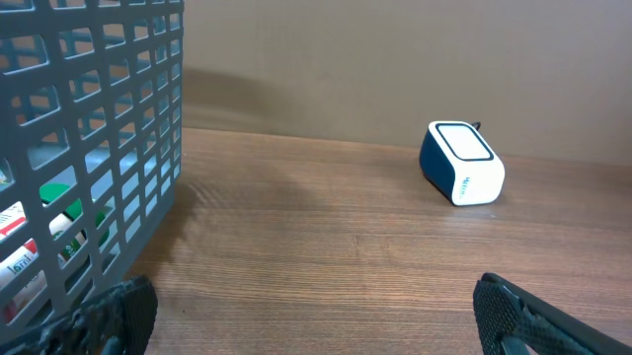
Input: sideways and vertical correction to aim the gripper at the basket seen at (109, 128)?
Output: About 13.1 centimetres to the left and 1.2 centimetres up.
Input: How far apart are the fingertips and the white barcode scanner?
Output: approx 41.6 centimetres
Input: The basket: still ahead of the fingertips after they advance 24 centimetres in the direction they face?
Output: No.
